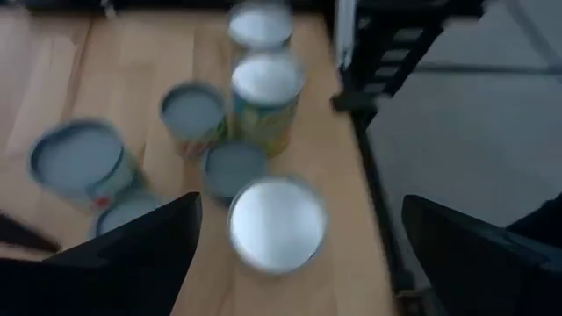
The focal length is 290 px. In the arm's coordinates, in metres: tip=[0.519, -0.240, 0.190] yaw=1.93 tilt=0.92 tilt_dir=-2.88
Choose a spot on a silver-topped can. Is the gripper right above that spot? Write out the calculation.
Silver-topped can: pixel (82, 165)
Going straight down, the gripper lands at: (281, 262)
Gap right in the picture ≈ -0.152 m
Gap up in the picture ≈ 0.070 m
Picture right, in the arm's axes = (cos(yaw), sin(yaw)) = (cos(1.93), sin(1.93)) = (-0.352, 0.936)
Picture up, in the arm's axes = (-sin(yaw), cos(yaw)) = (-0.936, -0.352)
Move = gap right × picture right + gap up × picture up = -0.152 × (-0.352, 0.936) + 0.070 × (-0.936, -0.352) = (-0.012, -0.167) m
Goal = tip + move = (0.519, -0.240) + (-0.012, -0.167) = (0.507, -0.407) m
Length of the move = √((-0.012)² + (-0.167)²) = 0.167 m
Lined up (within 0.02 m)? 0.167 ≥ 0.02, so no
